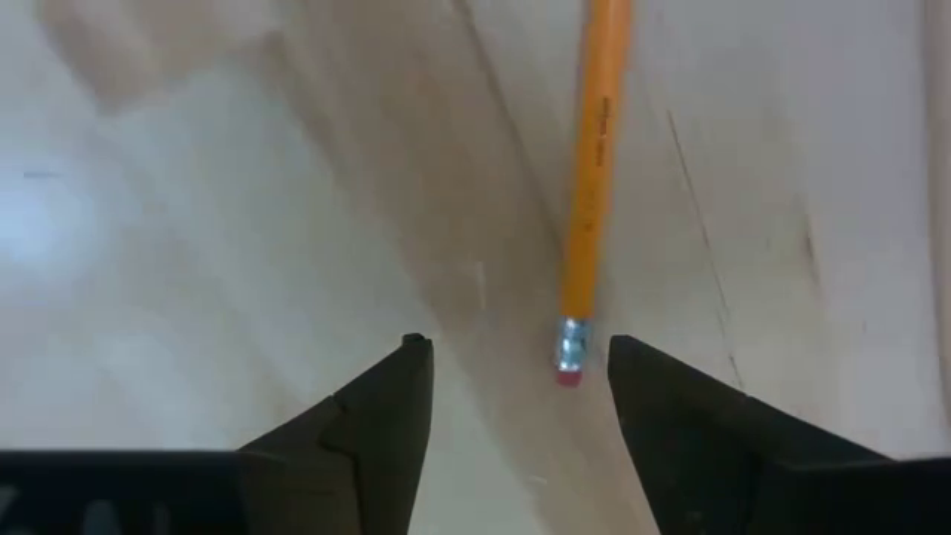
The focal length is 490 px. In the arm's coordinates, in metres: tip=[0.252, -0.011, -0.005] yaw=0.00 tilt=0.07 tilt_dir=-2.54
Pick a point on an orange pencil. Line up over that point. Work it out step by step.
Orange pencil: at (589, 185)
Spot straight below the gripper: (523, 331)
Offset right in the image ≈ 0.013 m
Offset up in the image ≈ 0.036 m
Image right, in the arm's axes = (cos(yaw), sin(yaw)) = (cos(0.00), sin(0.00)) = (1.000, 0.000)
Image up, in the arm's axes = (-sin(yaw), cos(yaw)) = (0.000, 1.000)
Move = offset right * image right + offset up * image up = 0.013 * (1.000, 0.000) + 0.036 * (0.000, 1.000) = (0.013, 0.036) m
Goal = tip + move = (0.252, -0.011) + (0.013, 0.036) = (0.265, 0.025) m
Distance to move = sqrt(0.013^2 + 0.036^2) = 0.038 m
Lined up already (within 0.02 m)? 0.038 >= 0.02, so no
